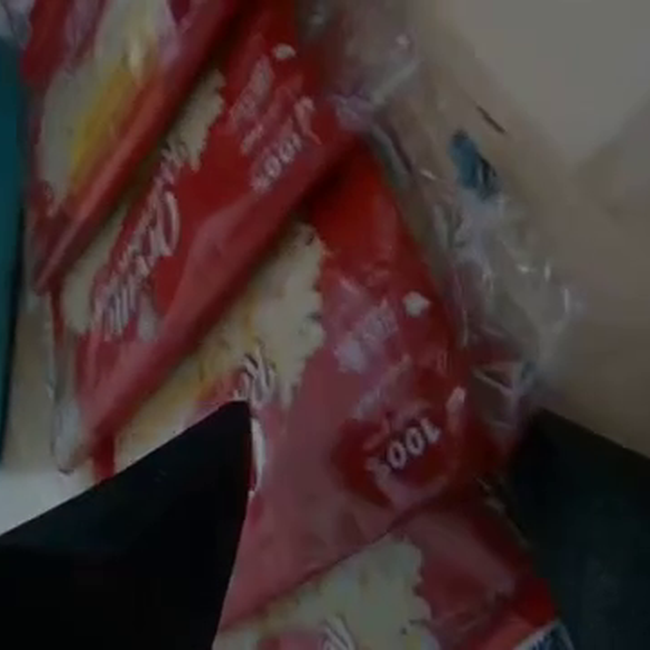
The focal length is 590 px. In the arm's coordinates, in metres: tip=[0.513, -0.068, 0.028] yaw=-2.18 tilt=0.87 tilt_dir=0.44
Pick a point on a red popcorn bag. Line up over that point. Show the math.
Red popcorn bag: at (259, 138)
Where the gripper would land: (392, 432)
Error right in the picture ≈ -0.030 m
Error up in the picture ≈ 0.062 m
Picture right, in the arm's axes = (cos(yaw), sin(yaw)) = (cos(-2.18), sin(-2.18)) = (-0.572, -0.820)
Picture up, in the arm's axes = (-sin(yaw), cos(yaw)) = (0.820, -0.572)
Move = error right · picture right + error up · picture up = -0.030 · (-0.572, -0.820) + 0.062 · (0.820, -0.572) = (0.068, -0.011) m
Target = tip + move = (0.513, -0.068) + (0.068, -0.011) = (0.581, -0.079) m
Length of the move = √(0.068² + (-0.011)²) = 0.069 m
Lined up before moving (within 0.02 m)? 0.069 ≥ 0.02, so no
